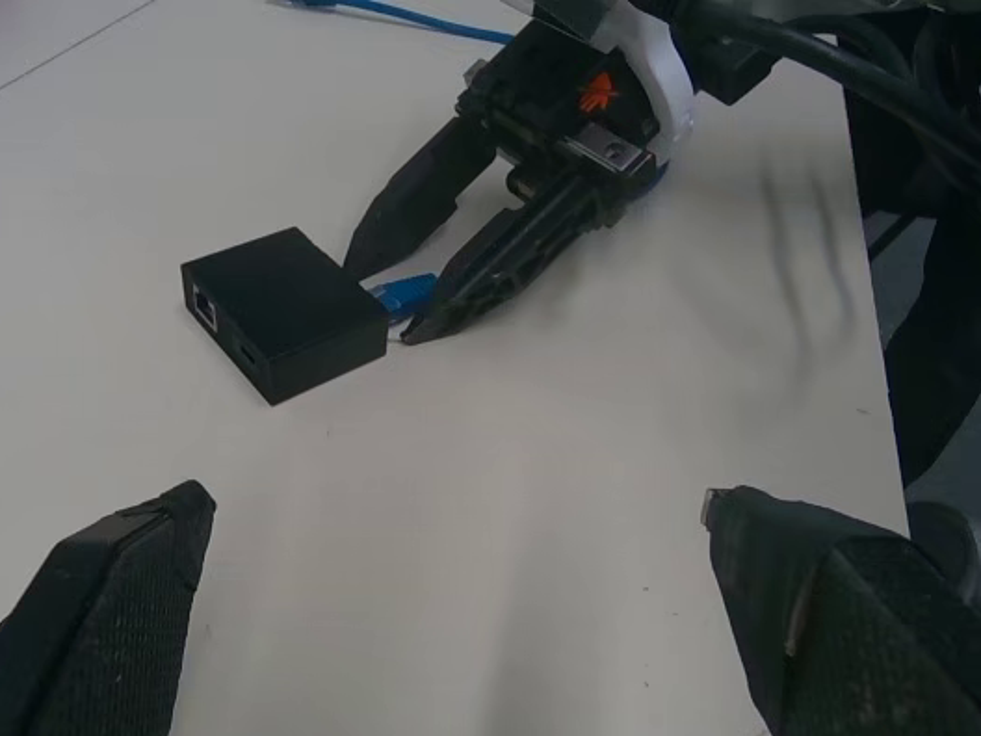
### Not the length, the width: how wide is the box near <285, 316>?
4.9 cm or so.

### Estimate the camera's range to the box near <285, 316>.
Looks like 23.1 cm.

